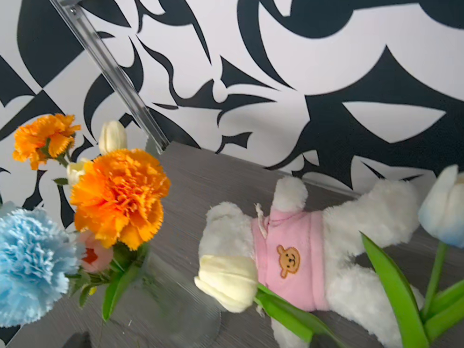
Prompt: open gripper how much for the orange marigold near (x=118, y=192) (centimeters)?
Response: 6.6 cm

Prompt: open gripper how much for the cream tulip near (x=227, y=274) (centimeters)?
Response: 4.3 cm

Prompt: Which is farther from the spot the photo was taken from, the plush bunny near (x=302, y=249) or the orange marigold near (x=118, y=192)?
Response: the plush bunny

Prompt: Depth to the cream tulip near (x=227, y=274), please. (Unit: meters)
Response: 0.212 m

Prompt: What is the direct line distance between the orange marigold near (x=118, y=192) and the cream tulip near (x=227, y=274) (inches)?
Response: 3.8 in

